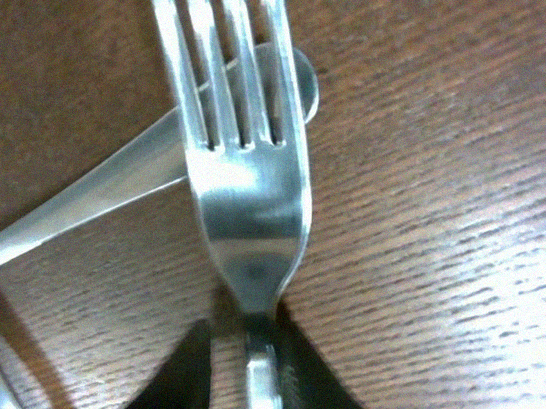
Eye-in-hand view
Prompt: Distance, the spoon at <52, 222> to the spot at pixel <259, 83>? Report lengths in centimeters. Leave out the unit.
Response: 6.5

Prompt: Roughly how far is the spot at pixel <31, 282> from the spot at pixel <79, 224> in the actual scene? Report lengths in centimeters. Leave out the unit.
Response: 2.5

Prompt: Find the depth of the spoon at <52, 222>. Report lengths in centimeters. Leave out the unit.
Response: 9.3

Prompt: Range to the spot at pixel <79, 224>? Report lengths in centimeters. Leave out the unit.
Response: 9.3

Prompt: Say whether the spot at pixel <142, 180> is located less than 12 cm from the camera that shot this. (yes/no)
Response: Yes.

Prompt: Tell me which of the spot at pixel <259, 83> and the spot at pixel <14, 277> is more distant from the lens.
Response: spot at pixel <14, 277>

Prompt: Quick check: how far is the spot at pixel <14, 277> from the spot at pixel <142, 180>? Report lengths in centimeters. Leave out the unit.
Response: 5.1

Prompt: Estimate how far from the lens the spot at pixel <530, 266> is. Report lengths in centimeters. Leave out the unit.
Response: 8.8

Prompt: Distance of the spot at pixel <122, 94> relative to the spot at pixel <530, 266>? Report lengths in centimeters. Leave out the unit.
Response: 10.1

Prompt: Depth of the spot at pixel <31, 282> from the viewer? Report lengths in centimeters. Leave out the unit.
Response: 9.9

